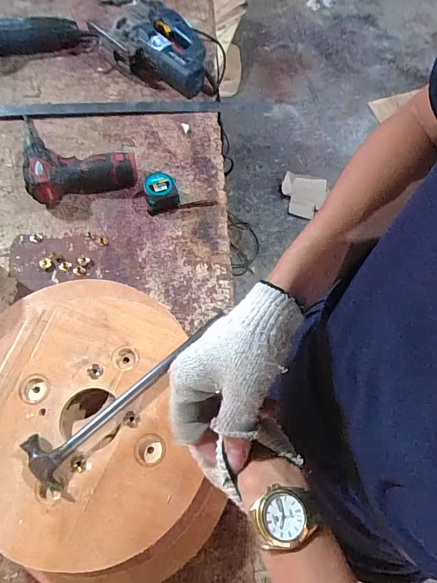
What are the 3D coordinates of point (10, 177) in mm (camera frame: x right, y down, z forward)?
(-395, -215, 695)

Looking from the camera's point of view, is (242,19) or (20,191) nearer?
(20,191)

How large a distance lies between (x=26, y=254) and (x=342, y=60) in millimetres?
1862

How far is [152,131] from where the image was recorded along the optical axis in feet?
2.490

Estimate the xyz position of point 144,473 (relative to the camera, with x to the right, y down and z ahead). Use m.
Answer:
(-0.091, 0.224, 0.449)

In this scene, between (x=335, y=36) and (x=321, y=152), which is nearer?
(x=321, y=152)

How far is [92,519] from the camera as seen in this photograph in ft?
1.386

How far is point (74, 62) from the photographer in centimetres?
83.2

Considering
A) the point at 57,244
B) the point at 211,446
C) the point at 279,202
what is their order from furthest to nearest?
the point at 279,202 → the point at 57,244 → the point at 211,446

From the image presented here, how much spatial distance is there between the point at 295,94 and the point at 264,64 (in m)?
0.215

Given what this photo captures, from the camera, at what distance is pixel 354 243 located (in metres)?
0.329

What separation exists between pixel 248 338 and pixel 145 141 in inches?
23.56

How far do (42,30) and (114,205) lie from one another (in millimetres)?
458

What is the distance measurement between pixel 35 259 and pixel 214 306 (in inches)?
12.60

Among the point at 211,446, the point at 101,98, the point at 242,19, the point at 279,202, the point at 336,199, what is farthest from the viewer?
the point at 242,19

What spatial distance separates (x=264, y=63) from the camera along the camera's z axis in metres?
1.806

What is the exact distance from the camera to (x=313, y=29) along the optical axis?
187.3 centimetres

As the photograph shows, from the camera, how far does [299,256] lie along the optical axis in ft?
1.001

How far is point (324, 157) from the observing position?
1662mm

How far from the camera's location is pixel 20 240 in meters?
0.645

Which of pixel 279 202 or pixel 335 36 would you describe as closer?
pixel 279 202

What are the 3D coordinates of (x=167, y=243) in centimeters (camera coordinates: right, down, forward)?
(-9.1, -8.7, 65.9)

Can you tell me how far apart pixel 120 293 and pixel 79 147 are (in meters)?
0.377
